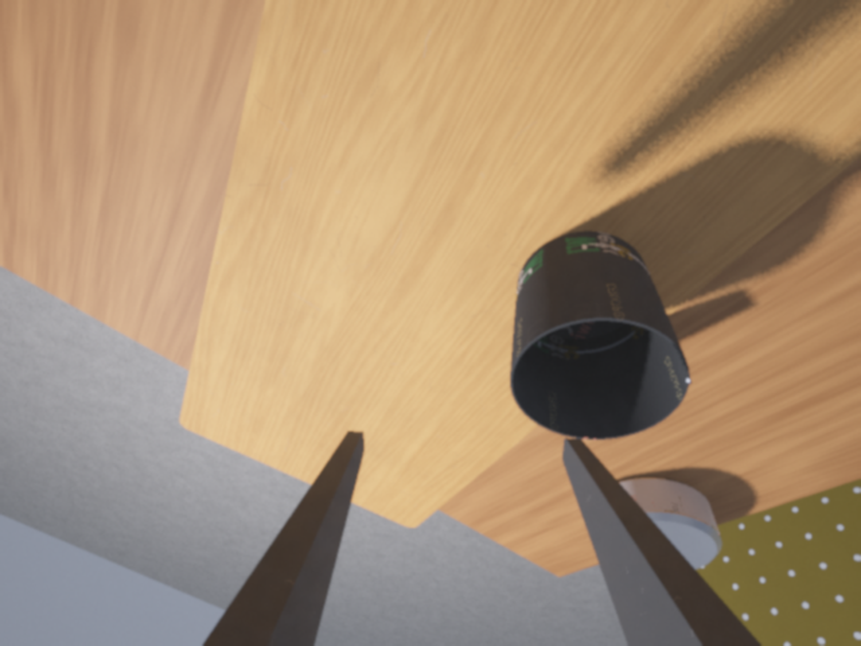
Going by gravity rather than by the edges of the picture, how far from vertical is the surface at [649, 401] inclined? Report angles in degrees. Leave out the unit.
0
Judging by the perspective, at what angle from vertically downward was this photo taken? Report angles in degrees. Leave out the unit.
39
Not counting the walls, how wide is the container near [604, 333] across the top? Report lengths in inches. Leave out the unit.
3
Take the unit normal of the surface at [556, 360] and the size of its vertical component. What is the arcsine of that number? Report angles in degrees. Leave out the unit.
1
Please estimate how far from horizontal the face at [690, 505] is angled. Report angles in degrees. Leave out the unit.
90
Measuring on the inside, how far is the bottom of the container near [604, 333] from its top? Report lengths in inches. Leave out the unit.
3
